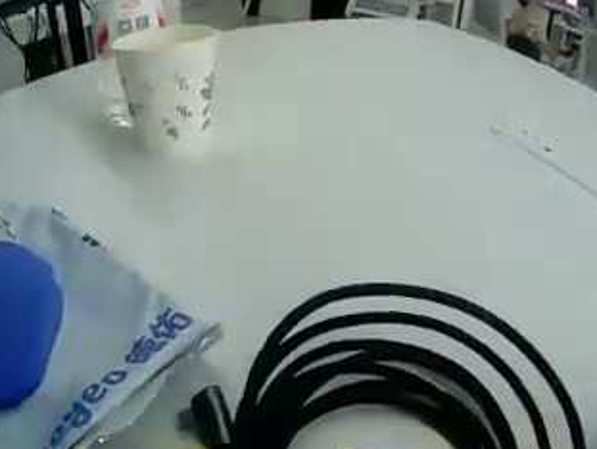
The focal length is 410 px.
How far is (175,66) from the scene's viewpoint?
22.8 cm

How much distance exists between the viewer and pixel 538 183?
0.936 ft

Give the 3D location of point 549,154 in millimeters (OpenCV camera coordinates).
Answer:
(243, -76, 337)

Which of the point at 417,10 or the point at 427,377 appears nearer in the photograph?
the point at 427,377

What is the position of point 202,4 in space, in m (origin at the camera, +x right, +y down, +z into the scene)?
(-1.115, -2.754, 4.387)

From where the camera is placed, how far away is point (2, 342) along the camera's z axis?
0.13 metres

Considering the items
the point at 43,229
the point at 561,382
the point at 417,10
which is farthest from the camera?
the point at 417,10

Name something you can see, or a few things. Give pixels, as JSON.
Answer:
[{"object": "black cable coil", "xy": [423, 403]}]

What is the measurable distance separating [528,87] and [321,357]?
0.58m

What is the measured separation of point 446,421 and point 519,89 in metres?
0.54

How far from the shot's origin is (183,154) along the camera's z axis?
0.27 meters

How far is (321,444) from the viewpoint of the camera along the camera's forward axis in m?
0.12

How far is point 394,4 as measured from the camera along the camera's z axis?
2.44 m

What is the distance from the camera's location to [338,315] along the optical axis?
0.17 meters

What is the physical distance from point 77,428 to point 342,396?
0.294 feet

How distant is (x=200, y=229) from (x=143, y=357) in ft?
0.30

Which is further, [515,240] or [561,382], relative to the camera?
[515,240]

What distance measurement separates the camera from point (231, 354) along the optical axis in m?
0.15
